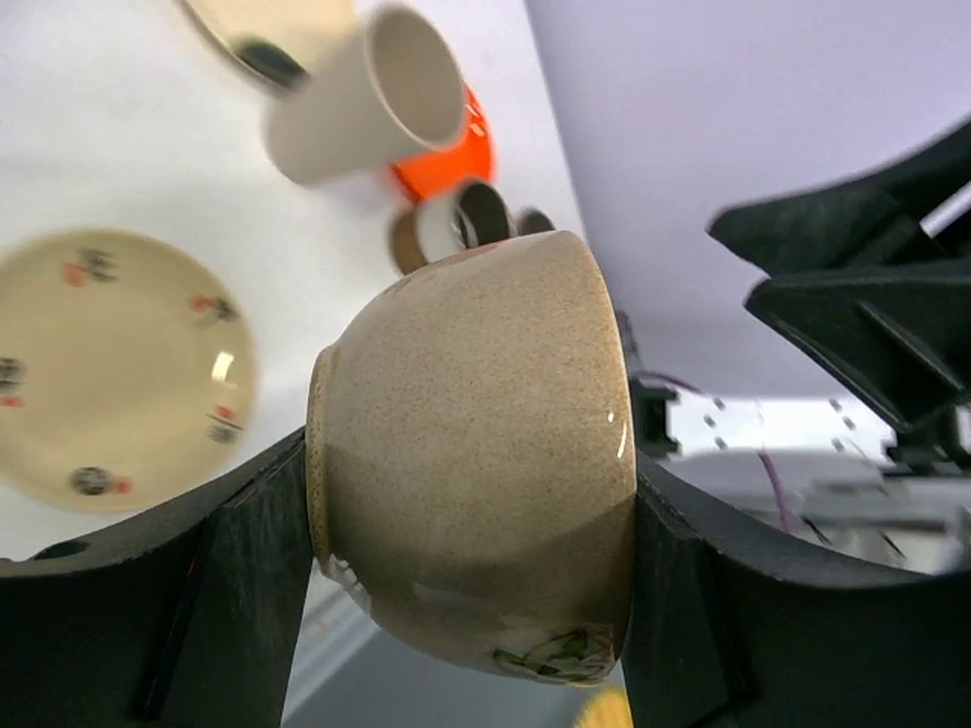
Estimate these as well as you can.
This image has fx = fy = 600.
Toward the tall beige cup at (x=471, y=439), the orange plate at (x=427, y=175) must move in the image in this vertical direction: down.
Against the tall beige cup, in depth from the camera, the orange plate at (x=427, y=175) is farther.
